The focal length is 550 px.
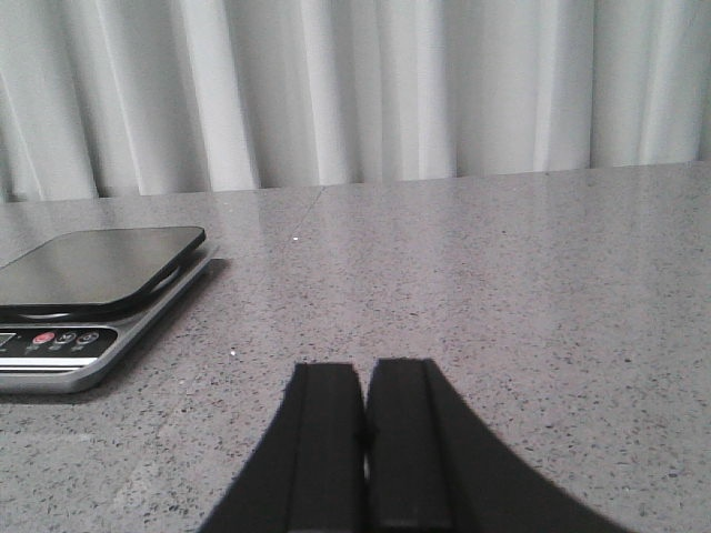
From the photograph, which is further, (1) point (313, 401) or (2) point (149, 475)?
(2) point (149, 475)

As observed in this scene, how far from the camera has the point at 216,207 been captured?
0.672 metres

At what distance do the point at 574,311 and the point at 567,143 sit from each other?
0.387 meters

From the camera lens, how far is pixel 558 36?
629 mm

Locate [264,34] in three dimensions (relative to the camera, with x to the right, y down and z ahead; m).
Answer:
(-0.109, -0.274, 0.689)

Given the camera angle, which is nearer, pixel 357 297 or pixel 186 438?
pixel 186 438

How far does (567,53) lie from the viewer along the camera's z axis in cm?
63.8

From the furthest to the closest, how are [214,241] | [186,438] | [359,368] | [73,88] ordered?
[73,88] → [214,241] → [359,368] → [186,438]

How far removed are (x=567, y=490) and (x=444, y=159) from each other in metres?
0.530

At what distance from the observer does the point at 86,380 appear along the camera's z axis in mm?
308

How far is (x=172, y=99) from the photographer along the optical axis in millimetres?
737

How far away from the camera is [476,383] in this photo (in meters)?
0.293

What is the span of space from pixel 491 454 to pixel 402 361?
0.037m

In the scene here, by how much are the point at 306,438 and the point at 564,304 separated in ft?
1.049

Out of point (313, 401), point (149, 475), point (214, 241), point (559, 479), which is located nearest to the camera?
point (313, 401)

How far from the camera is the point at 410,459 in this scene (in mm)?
79

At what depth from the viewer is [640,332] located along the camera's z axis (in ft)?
1.071

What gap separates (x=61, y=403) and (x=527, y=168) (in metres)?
0.580

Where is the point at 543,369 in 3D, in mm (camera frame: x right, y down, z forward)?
(105, 63, 300)

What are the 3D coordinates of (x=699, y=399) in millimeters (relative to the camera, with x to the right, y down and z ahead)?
(168, 70, 267)

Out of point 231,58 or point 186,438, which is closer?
point 186,438

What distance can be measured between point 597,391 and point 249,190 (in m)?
0.547

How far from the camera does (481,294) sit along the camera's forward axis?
390 mm
